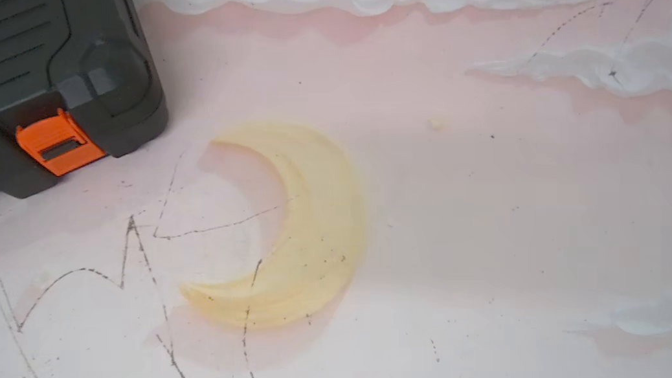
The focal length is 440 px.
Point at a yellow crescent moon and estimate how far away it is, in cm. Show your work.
Position in the image: (300, 222)
Edges: (260, 328), (303, 126)
Size in the image = sqrt((303 - 260)^2 + (328 - 126)^2) = 207 px
Actual size: about 14.7 cm
Distance = focal length * actual size / size in the image = 440 * 14.7 / 207 = 31.2 cm
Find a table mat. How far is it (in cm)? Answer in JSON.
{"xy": [514, 236], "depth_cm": 30.3}
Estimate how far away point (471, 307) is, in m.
0.29
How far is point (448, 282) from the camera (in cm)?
29.4
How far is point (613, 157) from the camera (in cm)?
32.0
